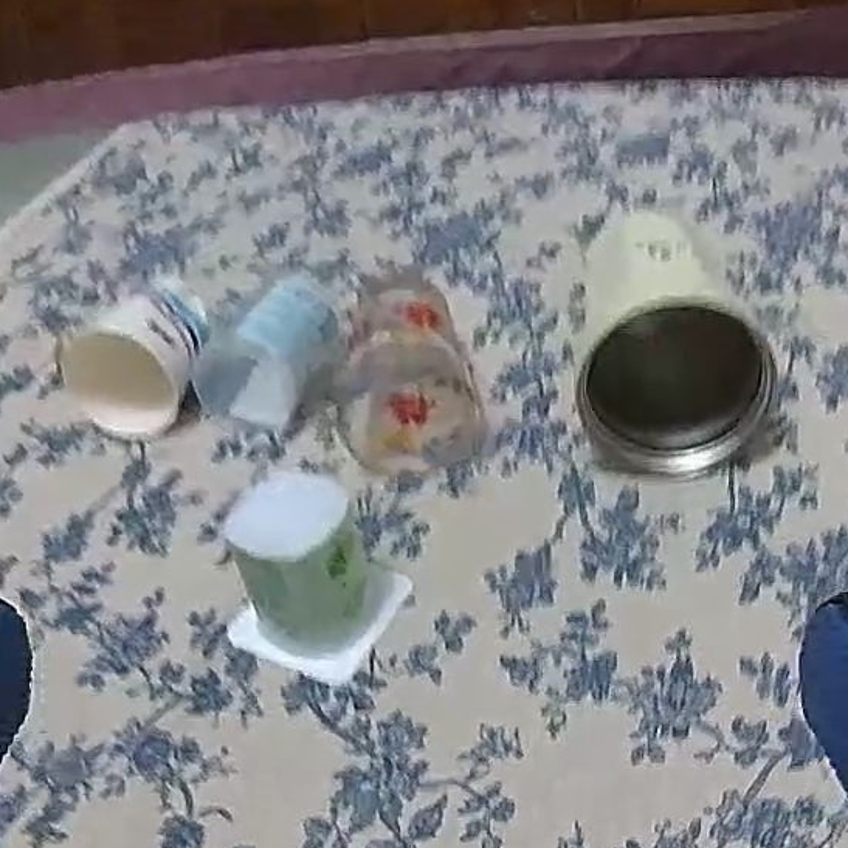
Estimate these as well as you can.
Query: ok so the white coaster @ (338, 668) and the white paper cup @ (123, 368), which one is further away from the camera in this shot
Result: white paper cup
